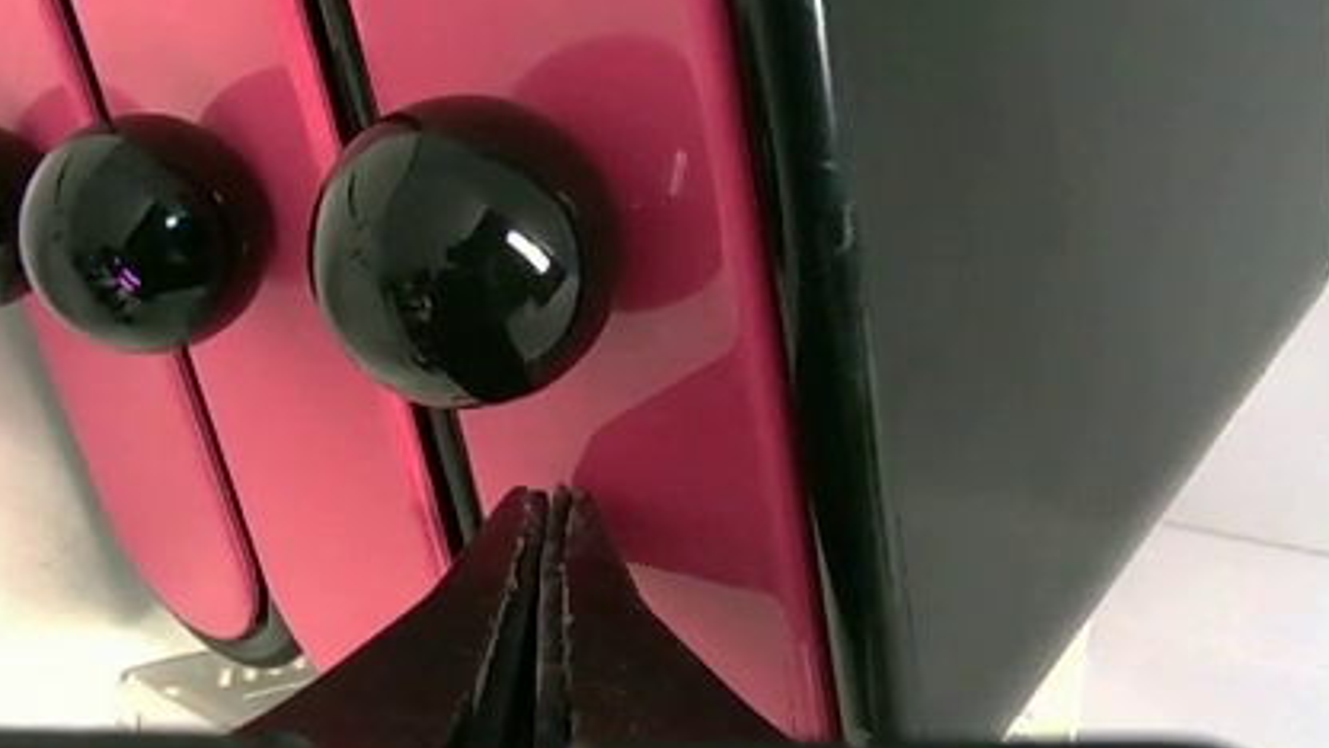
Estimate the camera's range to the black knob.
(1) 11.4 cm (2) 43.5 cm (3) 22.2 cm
1
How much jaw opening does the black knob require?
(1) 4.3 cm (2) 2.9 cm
2
